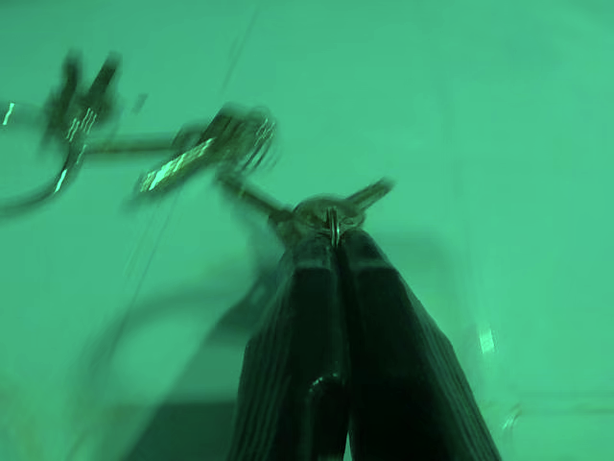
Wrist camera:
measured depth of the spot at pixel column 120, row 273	105 millimeters
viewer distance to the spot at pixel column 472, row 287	127 millimeters
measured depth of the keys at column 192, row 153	133 millimeters
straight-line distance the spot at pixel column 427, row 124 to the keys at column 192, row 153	109 millimeters
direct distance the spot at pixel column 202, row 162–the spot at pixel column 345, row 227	54 millimeters
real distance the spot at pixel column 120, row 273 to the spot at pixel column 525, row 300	126 millimeters
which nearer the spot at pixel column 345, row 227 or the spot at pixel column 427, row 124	the spot at pixel column 345, row 227
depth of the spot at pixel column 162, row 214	117 millimeters
